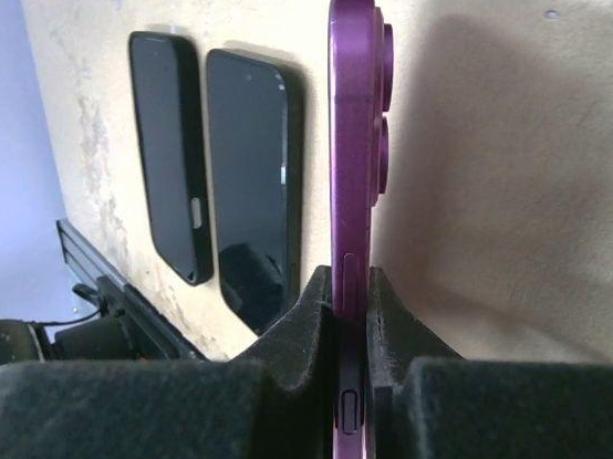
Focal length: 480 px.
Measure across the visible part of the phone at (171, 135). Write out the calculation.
Actual size ≈ 14.9 cm
Edge pixels: (161, 34), (186, 280)
Apparent size = √((186 − 161)² + (280 − 34)²) = 247 px
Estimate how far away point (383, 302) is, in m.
0.110
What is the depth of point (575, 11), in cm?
11.2
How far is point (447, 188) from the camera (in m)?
0.152
